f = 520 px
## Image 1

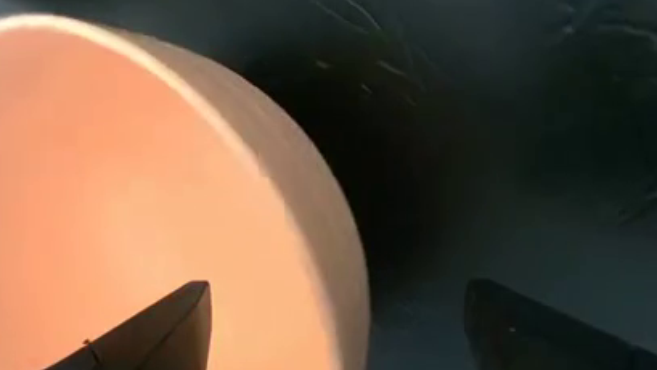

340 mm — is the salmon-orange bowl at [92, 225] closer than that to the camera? yes
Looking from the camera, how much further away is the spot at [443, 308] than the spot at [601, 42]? approximately 40 mm
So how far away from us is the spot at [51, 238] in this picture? approximately 178 mm
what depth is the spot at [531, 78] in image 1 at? approximately 146 mm
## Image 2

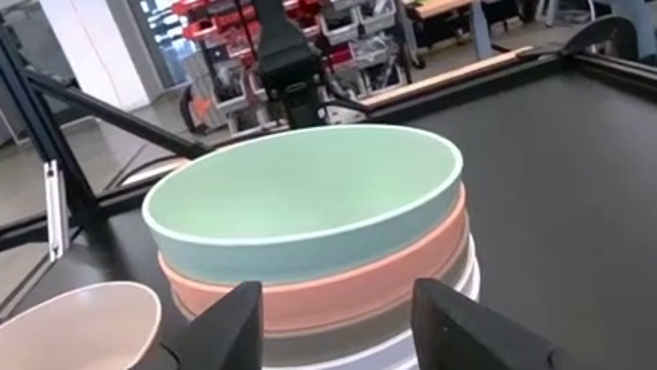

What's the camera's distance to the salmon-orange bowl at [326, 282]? approximately 201 mm
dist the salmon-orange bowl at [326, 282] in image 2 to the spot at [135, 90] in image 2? approximately 5399 mm
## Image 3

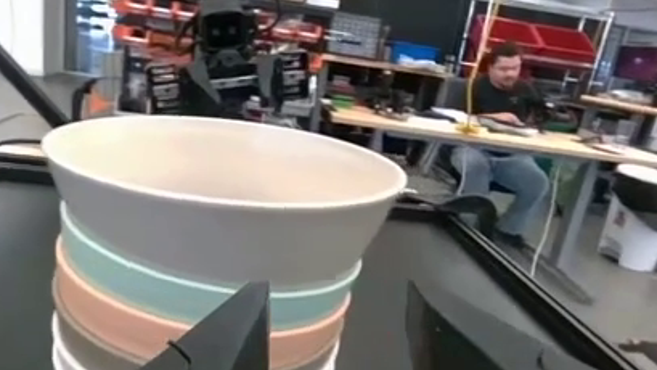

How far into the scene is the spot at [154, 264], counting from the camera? approximately 195 mm
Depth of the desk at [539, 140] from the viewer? approximately 2638 mm
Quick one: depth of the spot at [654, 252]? approximately 3431 mm
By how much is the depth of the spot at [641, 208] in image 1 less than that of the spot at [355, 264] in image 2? 60 mm
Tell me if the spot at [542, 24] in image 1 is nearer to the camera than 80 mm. no
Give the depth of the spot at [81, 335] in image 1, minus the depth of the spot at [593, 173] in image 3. -2788 mm
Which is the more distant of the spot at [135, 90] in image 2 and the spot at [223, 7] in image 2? the spot at [135, 90] in image 2
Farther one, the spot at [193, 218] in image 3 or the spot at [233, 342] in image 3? the spot at [193, 218] in image 3
